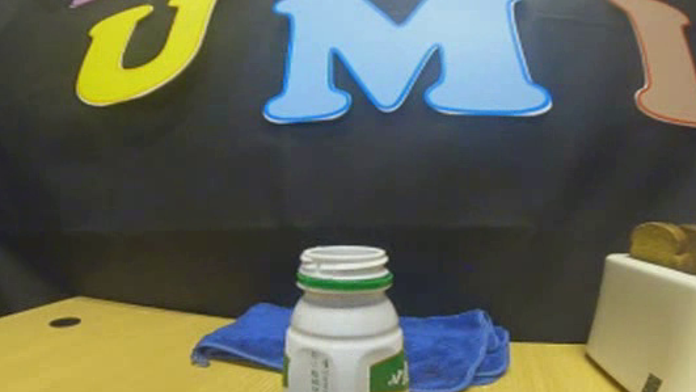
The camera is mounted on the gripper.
At which pixel can you see a bottle, and how far away, in inches?
(342, 380), 6.7 inches
Judging from the image, how far is point (270, 357) from point (253, 272), in inches? Digits only.
8.2
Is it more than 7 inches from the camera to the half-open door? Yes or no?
Half-open door not found.
Find the white toaster and give the pixel.
(682, 334)
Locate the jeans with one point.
Jeans not visible.
